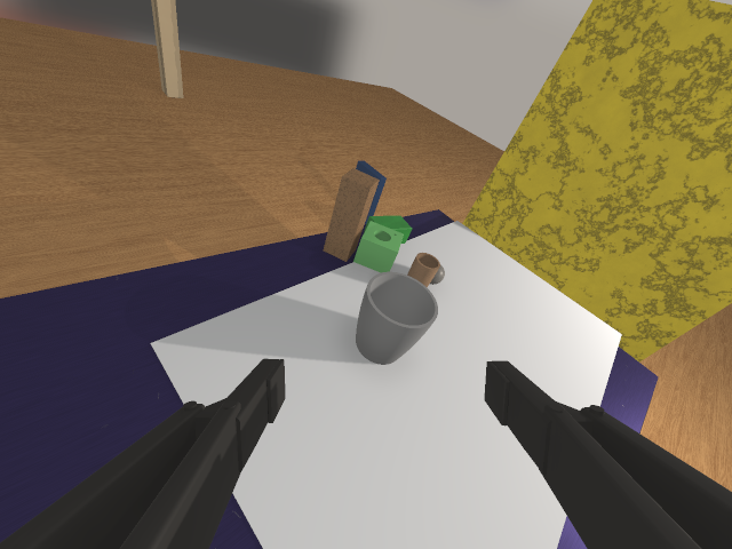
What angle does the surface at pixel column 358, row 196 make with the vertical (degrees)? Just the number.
0

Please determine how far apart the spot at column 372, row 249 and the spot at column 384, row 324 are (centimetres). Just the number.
20.1

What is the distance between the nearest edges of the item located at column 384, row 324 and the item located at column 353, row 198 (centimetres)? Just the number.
12.3

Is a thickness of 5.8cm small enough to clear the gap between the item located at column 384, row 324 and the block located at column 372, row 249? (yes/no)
Yes.

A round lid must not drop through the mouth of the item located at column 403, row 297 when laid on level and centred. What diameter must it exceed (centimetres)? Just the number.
8.1

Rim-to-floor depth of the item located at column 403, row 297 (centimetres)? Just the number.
8.4

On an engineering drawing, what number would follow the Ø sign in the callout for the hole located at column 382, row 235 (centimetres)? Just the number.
3.1

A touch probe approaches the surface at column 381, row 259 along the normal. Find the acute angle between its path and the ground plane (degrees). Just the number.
0

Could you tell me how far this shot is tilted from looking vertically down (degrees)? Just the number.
51

